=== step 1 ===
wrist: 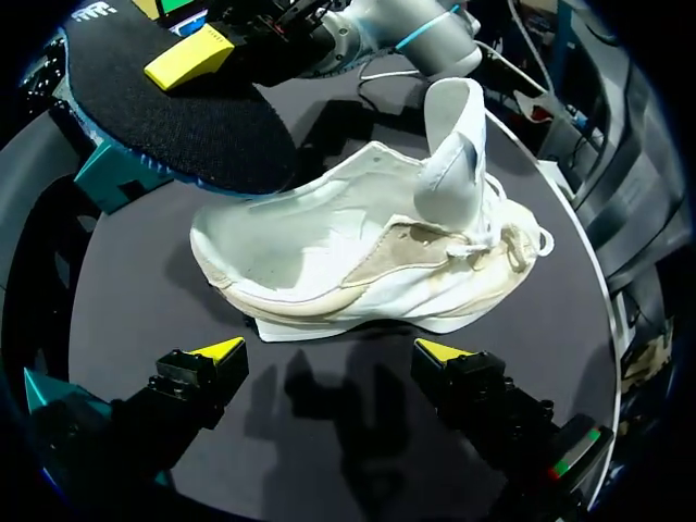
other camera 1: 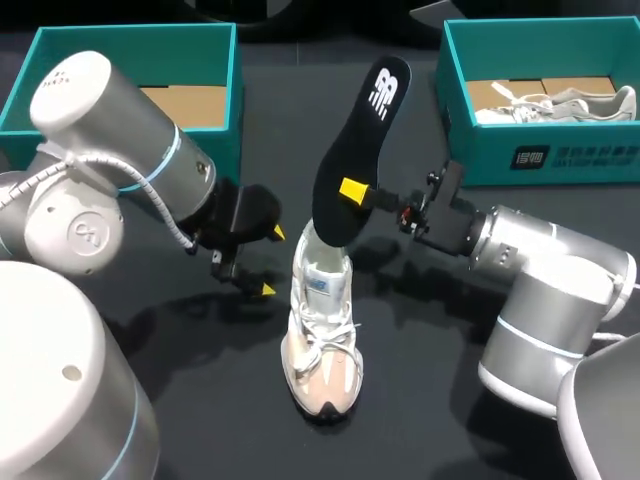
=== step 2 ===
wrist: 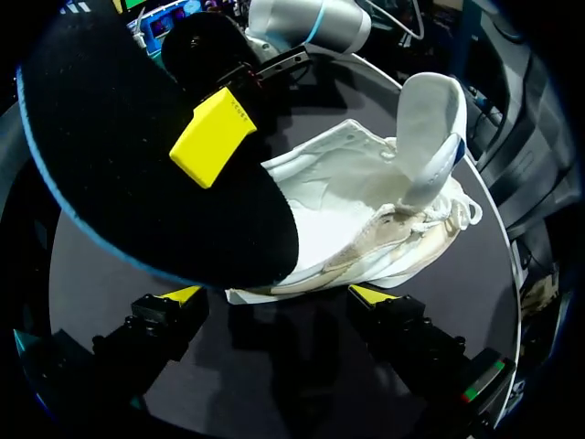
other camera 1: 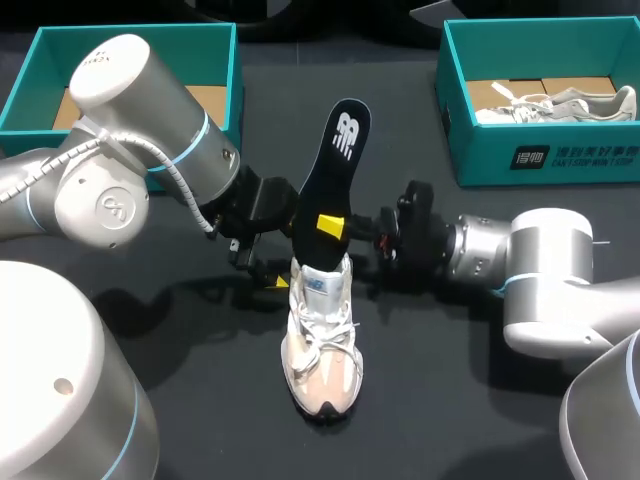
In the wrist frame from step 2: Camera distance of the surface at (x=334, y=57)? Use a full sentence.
From the look of it, the surface at (x=334, y=57) is 468mm from the camera.

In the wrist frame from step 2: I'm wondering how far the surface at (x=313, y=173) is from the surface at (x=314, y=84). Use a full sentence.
Between the surface at (x=314, y=84) and the surface at (x=313, y=173), the distance is 342mm.

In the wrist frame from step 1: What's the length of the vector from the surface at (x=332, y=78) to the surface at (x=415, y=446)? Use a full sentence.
The 3D distance between the surface at (x=332, y=78) and the surface at (x=415, y=446) comes to 718mm.

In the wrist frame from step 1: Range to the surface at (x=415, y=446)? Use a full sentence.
From where the picture was taken, the surface at (x=415, y=446) is about 137mm away.

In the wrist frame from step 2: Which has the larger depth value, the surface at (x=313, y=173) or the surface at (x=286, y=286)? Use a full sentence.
In terms of distance to the camera, between the surface at (x=313, y=173) and the surface at (x=286, y=286) the larger belongs to the surface at (x=313, y=173).

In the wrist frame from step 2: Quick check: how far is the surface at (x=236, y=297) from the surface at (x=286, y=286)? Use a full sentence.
Measured in 3D, the distance from the surface at (x=236, y=297) to the surface at (x=286, y=286) is 87mm.

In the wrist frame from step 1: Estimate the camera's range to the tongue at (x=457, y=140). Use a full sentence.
In camera coordinates, the tongue at (x=457, y=140) has a depth of 62mm.

